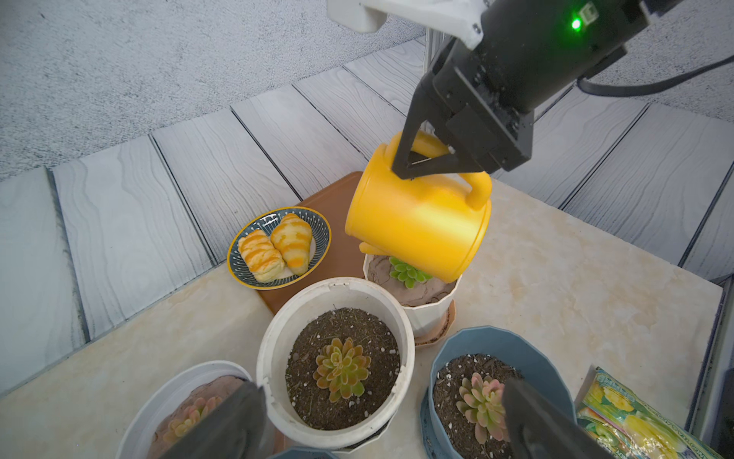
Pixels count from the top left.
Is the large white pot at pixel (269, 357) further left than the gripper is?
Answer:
Yes
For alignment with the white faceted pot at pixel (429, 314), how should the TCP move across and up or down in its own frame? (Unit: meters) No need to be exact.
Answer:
Right: 0.07 meters and down: 0.14 meters
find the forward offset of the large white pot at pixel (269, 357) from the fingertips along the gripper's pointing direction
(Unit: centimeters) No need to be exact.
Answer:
Roughly 13 centimeters
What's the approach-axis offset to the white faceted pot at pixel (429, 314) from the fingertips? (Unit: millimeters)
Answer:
Roughly 199 millimeters
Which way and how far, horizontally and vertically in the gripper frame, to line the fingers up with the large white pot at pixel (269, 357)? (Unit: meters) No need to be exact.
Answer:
Left: 0.11 meters and down: 0.13 meters
